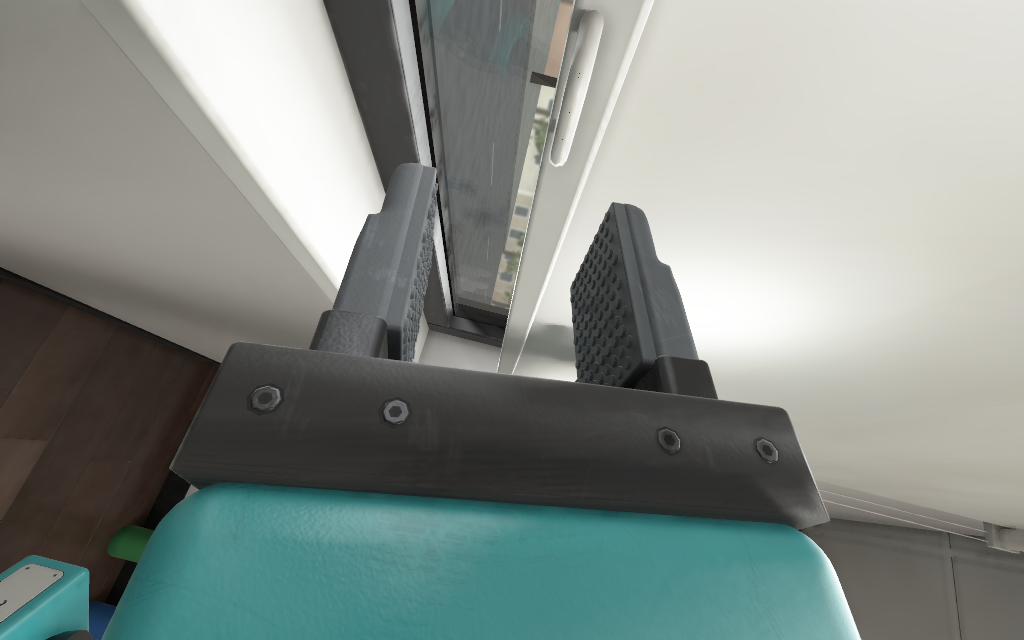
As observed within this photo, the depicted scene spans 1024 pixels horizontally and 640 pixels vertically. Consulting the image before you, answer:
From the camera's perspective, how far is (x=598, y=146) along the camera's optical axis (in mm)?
201

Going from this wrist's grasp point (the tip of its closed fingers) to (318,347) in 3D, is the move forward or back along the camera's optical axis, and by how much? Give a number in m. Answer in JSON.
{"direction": "back", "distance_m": 0.057}

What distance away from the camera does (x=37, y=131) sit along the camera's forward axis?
14.15 inches

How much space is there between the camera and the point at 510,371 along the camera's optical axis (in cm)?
63.7

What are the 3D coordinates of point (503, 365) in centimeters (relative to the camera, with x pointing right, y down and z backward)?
(-1.2, 6.6, -61.3)

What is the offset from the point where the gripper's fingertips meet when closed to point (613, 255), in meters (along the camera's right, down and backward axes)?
(0.026, 0.009, 0.020)

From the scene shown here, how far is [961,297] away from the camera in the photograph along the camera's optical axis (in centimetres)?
25.2

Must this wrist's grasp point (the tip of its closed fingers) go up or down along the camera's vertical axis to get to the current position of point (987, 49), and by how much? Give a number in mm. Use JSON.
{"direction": "up", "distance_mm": 60}

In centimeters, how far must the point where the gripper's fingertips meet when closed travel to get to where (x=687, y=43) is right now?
10.2

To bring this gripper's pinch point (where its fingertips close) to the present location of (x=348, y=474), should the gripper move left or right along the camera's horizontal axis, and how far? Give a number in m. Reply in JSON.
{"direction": "left", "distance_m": 0.022}

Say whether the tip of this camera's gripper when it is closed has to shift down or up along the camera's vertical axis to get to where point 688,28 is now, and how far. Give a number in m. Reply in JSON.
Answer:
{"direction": "up", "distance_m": 0.077}

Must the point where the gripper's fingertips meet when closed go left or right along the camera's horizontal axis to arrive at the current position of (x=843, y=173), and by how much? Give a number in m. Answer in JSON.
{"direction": "right", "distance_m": 0.148}

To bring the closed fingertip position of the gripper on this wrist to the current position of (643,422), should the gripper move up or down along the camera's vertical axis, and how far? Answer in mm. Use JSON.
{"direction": "down", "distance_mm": 42}

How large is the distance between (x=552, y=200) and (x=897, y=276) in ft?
0.670

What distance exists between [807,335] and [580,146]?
0.260 meters

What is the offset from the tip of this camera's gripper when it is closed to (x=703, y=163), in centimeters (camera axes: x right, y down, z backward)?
(9.1, -4.9, -7.4)

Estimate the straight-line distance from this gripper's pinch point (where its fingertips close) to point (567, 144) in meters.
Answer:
0.060

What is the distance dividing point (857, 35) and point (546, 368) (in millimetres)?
498

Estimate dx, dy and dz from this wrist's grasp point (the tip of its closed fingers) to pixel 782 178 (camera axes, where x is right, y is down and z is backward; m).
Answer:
(0.127, -0.041, -0.072)

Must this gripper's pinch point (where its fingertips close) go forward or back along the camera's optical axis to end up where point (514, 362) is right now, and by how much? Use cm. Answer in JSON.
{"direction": "forward", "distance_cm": 45.5}
